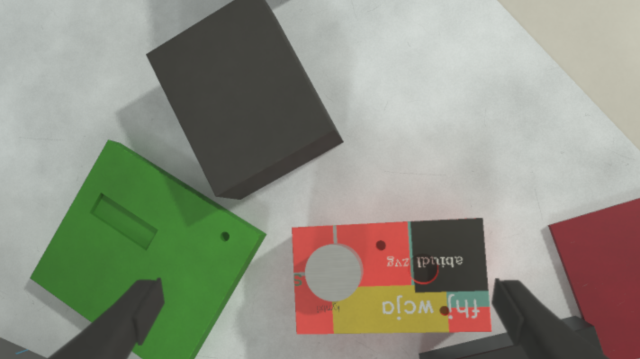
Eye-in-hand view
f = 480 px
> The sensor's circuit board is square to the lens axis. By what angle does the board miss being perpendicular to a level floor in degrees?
79
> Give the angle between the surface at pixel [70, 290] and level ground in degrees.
0
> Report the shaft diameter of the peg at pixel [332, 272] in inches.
1.1
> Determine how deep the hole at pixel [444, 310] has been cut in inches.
0.2
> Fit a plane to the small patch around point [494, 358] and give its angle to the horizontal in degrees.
0
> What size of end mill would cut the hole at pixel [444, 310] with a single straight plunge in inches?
0.2
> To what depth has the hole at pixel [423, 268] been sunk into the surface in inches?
0.2
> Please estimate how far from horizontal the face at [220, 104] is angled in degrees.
0
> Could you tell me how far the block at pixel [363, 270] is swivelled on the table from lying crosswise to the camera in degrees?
3
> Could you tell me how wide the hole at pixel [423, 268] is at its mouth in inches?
0.6
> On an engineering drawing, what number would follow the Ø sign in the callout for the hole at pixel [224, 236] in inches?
0.2
